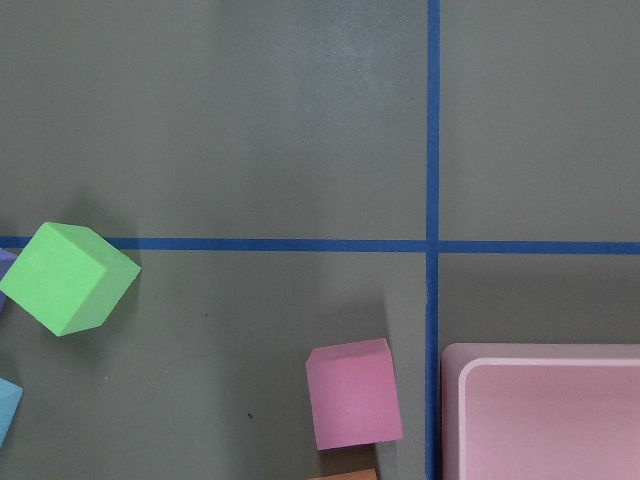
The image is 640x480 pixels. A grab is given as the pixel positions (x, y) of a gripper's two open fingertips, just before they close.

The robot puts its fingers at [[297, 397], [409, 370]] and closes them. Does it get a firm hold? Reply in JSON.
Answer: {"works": true}

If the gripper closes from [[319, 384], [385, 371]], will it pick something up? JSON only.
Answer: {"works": false, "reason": "too_narrow"}

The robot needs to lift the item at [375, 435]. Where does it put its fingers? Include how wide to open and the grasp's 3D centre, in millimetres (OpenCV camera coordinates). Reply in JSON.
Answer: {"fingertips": [[300, 393], [408, 380]], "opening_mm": 80, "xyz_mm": [25, 109, 340]}

